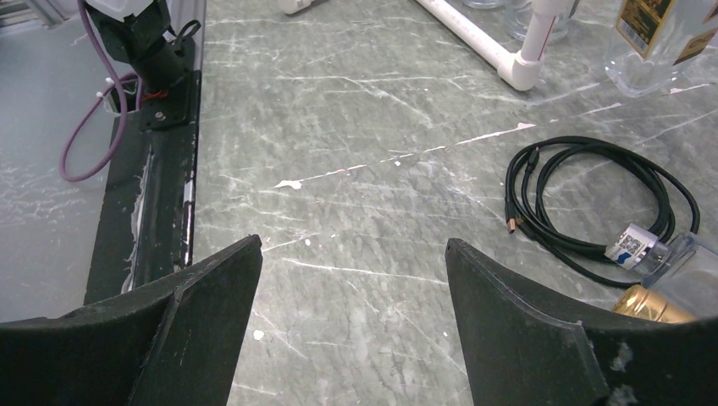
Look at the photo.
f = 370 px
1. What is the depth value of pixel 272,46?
The depth is 0.592 meters.
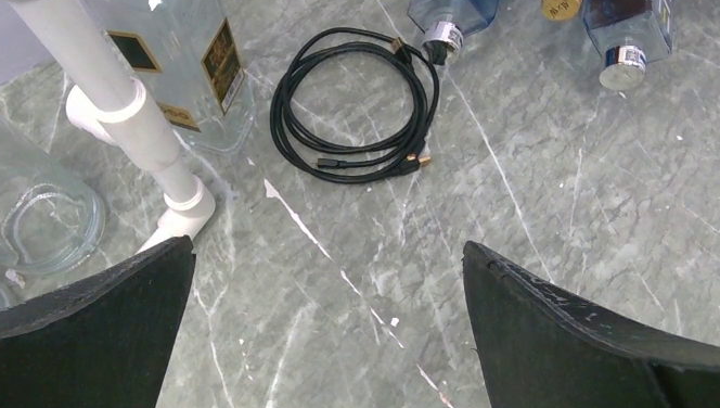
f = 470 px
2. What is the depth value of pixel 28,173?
The depth is 0.335 meters.
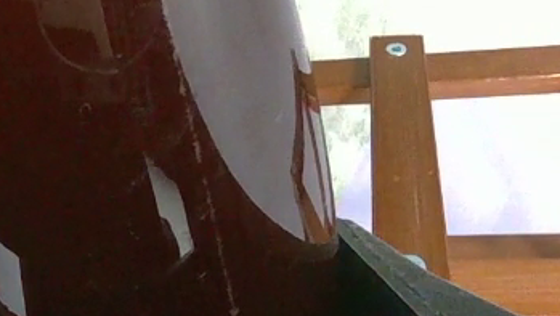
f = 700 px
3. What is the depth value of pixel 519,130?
The depth is 0.401 meters.
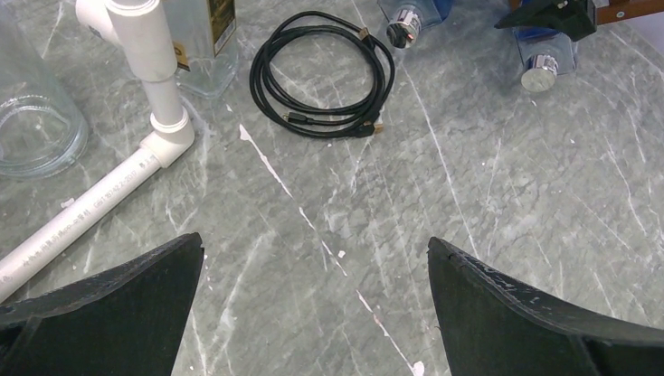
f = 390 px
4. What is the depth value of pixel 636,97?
The depth is 0.541 meters.
